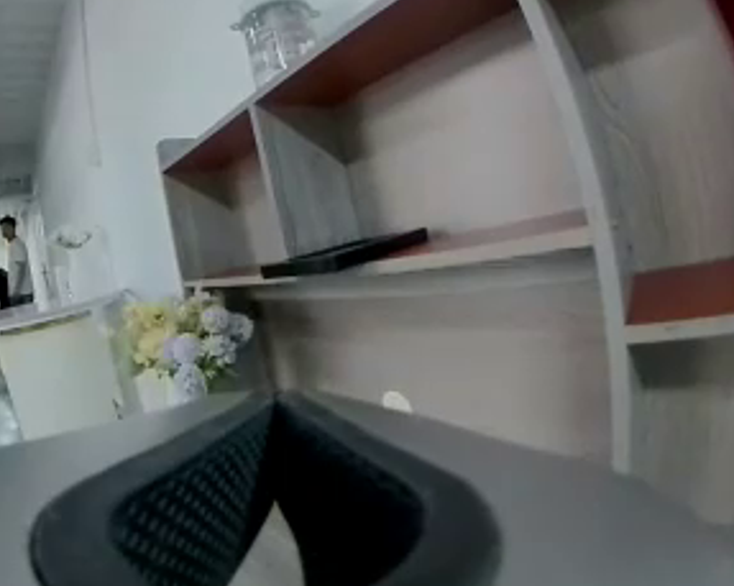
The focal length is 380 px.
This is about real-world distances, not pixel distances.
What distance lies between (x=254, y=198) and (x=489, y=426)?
1.662ft

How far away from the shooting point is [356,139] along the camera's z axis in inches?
18.93

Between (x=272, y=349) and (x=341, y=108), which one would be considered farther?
(x=272, y=349)

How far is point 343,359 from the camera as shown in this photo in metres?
0.606

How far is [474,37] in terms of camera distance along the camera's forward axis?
1.139 ft

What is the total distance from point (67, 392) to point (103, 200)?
85.1cm

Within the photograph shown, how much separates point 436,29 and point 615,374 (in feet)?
1.074

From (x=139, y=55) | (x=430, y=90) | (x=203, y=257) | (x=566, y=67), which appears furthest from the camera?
(x=139, y=55)

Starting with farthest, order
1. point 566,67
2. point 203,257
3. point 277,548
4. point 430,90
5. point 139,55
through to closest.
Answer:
point 139,55
point 203,257
point 277,548
point 430,90
point 566,67

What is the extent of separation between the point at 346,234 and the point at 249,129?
205 millimetres

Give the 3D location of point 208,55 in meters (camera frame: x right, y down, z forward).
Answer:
(-0.309, -0.480, 0.635)

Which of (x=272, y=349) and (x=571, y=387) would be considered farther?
(x=272, y=349)

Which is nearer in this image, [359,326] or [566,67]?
[566,67]

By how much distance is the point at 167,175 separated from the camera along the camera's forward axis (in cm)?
60.2

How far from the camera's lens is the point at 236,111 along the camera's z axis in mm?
423

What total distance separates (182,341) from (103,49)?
134.4 centimetres

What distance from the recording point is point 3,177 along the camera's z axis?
9.501 ft

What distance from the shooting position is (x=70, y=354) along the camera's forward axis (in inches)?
35.08

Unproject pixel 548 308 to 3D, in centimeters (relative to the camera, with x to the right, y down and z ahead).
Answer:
(18.4, 1.9, 39.6)

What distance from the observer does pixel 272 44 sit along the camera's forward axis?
388 mm

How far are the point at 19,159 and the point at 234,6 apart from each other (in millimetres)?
4305

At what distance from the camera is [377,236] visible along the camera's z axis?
0.502m

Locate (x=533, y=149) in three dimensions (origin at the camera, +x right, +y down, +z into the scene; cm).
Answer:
(16.7, -13.2, 35.8)
